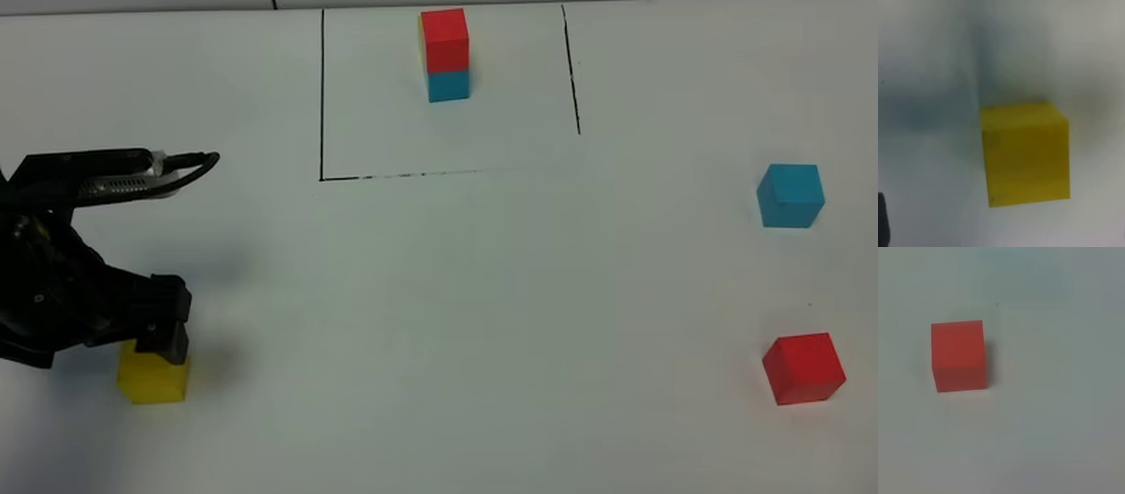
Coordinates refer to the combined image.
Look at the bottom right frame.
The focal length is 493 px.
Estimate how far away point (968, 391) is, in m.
0.390
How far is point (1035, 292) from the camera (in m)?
0.445
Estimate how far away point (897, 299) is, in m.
0.451
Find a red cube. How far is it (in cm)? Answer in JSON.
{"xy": [959, 354], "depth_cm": 36.5}
